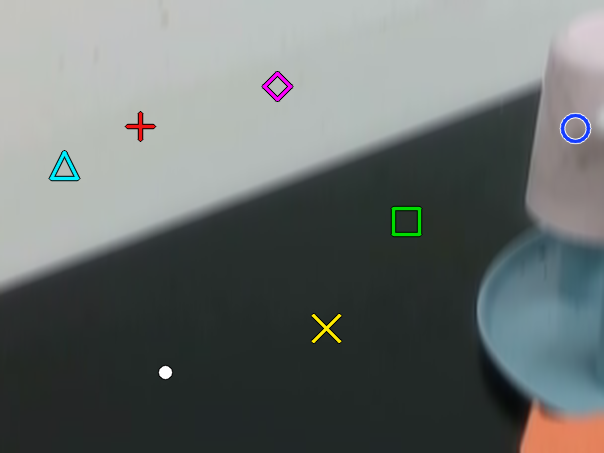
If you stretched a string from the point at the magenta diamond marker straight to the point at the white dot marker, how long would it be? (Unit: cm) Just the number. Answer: 18.7
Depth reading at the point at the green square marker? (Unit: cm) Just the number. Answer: 65.9
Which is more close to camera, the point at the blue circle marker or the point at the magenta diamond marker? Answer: point at the blue circle marker
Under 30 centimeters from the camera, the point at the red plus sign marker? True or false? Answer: False
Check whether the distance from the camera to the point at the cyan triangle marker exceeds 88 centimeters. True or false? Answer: False
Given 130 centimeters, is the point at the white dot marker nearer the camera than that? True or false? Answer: True
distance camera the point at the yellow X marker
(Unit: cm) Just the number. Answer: 58.1
